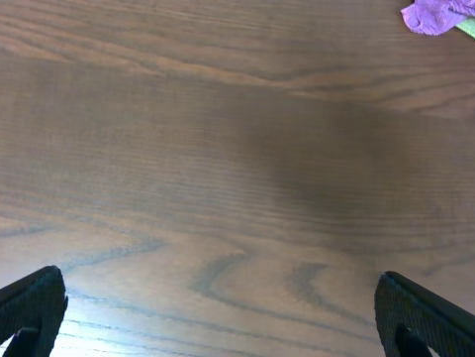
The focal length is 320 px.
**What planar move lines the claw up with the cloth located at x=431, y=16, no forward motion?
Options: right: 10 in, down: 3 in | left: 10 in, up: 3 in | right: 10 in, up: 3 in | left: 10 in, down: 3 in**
right: 10 in, up: 3 in

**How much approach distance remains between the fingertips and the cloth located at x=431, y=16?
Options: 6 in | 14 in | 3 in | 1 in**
14 in

